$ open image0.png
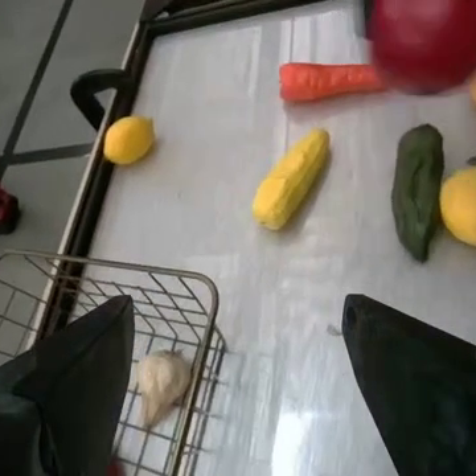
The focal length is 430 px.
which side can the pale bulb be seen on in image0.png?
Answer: left
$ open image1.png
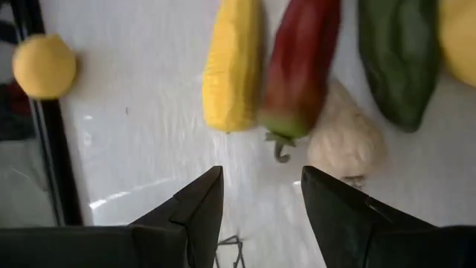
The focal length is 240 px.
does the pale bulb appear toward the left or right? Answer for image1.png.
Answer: right
